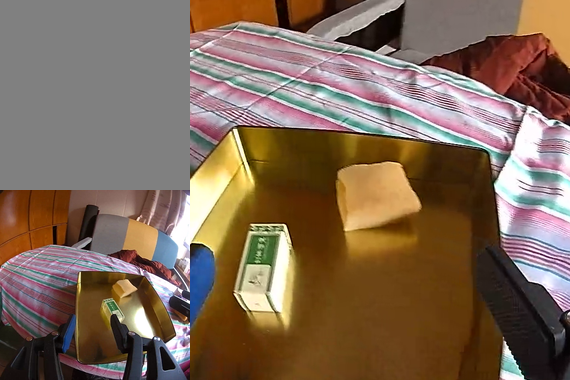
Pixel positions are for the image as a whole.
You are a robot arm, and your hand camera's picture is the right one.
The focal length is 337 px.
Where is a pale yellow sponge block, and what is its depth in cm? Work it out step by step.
Pixel: (378, 188)
Edges: (370, 163), (384, 225)
Size in the image = √((384 − 370)² + (225 − 163)²) = 64 px
Real size ≈ 5.9 cm
Depth = focal length × real size ÷ size in the image = 337 × 5.9 ÷ 64 = 31.1 cm
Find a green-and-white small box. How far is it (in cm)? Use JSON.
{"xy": [266, 273], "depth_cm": 23.5}
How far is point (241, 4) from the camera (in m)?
1.059
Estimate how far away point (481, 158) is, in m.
0.300
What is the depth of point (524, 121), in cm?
40.4
